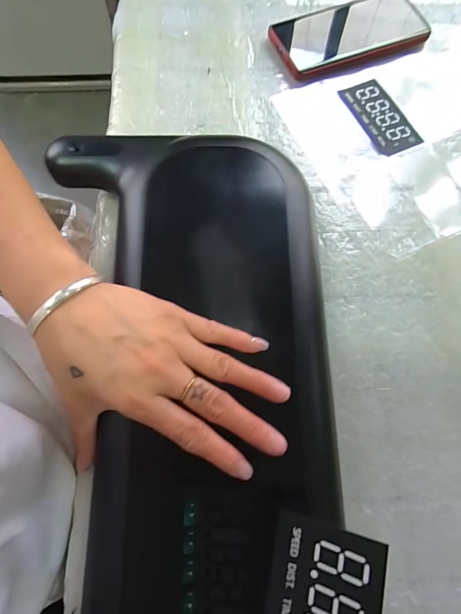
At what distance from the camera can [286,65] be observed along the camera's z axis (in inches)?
14.71

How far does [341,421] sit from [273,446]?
0.08 m

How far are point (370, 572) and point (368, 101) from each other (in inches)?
15.95

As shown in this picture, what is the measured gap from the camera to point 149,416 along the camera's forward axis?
0.19m

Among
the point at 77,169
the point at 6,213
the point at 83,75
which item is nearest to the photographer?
the point at 6,213

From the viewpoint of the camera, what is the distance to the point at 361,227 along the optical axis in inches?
12.41

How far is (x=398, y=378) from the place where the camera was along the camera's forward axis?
273 mm

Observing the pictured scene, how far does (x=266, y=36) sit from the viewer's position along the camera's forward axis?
39.1 cm

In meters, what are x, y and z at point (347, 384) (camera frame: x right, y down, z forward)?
(0.091, 0.061, 0.268)

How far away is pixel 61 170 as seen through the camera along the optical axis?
288 millimetres

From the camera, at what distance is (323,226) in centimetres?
31.3

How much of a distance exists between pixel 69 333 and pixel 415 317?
10.44 inches

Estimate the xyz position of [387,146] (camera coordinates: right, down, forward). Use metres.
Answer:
(0.156, -0.160, 0.350)

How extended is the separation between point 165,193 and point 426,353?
259mm

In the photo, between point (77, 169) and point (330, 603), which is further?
point (77, 169)

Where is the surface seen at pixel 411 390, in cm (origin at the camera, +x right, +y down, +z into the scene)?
(14.2, 6.7, 27.0)

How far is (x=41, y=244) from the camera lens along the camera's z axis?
0.672 ft

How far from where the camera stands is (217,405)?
0.20 metres

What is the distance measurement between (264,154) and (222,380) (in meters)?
0.19

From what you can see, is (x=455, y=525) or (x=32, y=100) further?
(x=32, y=100)

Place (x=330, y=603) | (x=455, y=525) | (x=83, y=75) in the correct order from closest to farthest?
(x=330, y=603) < (x=455, y=525) < (x=83, y=75)

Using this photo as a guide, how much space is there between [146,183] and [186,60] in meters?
0.18

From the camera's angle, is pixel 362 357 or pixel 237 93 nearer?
pixel 362 357
